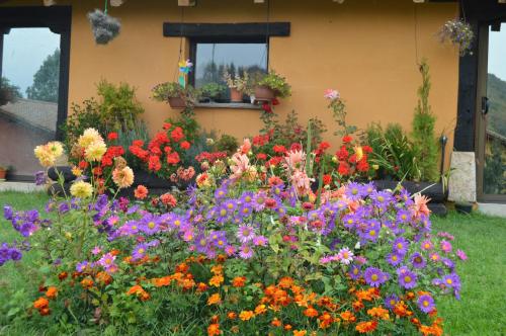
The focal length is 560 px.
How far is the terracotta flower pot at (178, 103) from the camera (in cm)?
668.8
